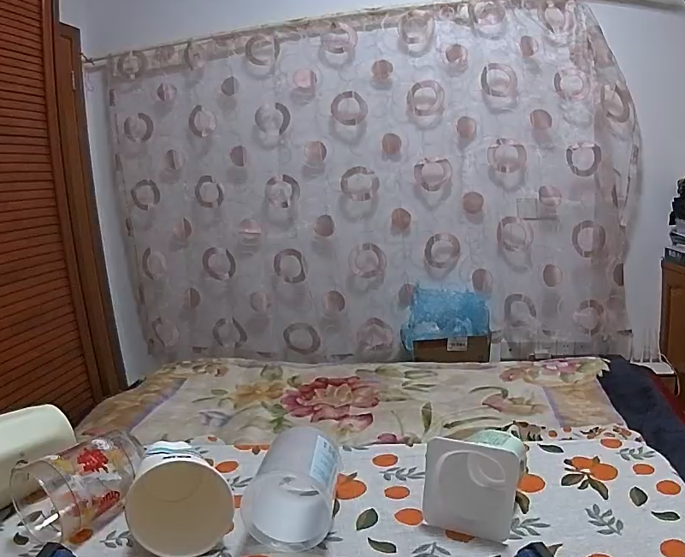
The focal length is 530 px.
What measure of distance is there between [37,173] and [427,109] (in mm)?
1503

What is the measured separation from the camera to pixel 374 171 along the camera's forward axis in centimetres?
218.7

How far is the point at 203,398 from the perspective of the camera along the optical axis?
52.72 inches

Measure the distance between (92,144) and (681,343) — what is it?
2.71m

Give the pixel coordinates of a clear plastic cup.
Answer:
(292,489)

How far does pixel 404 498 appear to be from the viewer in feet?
1.17

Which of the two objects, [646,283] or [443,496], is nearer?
[443,496]

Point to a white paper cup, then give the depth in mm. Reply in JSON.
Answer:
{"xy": [177, 501], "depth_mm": 297}

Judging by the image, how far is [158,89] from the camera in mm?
2245

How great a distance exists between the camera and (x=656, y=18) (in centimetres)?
187.6

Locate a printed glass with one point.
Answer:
(78, 485)

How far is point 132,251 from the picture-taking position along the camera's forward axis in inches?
93.22

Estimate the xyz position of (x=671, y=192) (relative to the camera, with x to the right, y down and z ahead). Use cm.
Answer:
(143.6, -46.2, 198.3)

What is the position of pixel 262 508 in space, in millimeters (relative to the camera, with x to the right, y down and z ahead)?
(-52, 152, 324)

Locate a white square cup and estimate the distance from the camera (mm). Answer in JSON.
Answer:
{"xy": [471, 485], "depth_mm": 307}

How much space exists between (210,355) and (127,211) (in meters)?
0.80

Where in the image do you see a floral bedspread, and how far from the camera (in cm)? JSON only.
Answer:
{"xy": [340, 399], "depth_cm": 131.3}

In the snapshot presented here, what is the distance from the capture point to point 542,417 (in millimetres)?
1101

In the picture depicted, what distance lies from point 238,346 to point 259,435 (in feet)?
4.18

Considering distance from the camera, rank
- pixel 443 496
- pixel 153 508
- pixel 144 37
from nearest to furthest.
pixel 153 508
pixel 443 496
pixel 144 37

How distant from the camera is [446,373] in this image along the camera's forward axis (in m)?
1.45

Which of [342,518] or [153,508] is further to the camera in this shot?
[342,518]
